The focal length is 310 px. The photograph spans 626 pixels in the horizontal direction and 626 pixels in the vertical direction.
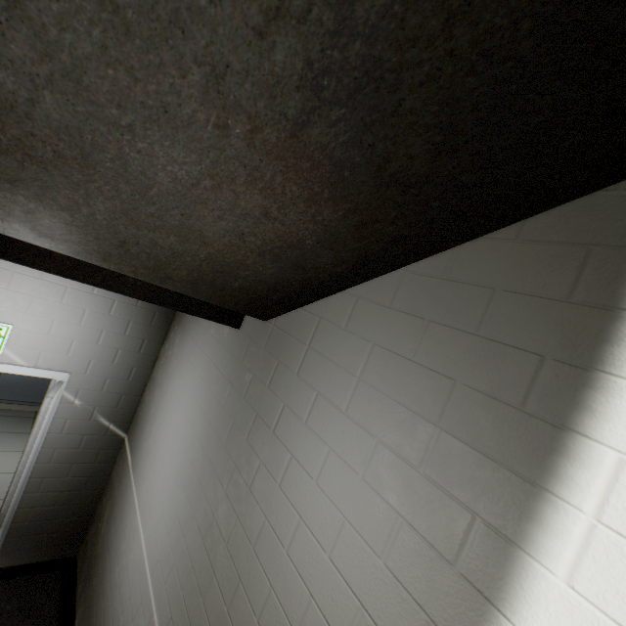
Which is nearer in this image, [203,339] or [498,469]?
[498,469]

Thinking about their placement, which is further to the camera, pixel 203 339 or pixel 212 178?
pixel 203 339

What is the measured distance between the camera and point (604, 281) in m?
0.84

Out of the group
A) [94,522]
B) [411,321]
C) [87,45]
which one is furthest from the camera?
[94,522]

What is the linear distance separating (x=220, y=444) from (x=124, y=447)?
2.23 metres

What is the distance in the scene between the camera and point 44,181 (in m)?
0.99

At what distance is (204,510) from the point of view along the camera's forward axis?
6.39 feet

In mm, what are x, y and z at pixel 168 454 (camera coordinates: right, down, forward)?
(-1194, 1169, 2590)

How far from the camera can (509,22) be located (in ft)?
1.85

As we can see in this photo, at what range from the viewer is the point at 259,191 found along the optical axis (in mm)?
980

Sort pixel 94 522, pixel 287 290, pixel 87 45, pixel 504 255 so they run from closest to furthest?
pixel 87 45 → pixel 504 255 → pixel 287 290 → pixel 94 522

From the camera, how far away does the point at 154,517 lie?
2.44 meters

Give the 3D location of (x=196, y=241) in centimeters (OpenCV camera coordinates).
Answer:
(-47, -29, 125)

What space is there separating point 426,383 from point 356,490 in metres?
0.50

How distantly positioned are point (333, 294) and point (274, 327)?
1.68ft

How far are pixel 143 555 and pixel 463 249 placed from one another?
3050 millimetres

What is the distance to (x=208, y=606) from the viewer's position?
165 centimetres

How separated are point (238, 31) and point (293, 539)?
1704mm

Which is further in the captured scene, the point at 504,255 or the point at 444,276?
the point at 444,276

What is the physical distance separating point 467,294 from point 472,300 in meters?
0.03

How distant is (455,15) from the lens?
0.56m

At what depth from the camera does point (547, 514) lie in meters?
0.79

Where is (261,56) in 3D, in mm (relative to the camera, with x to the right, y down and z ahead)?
(-104, -520, 633)
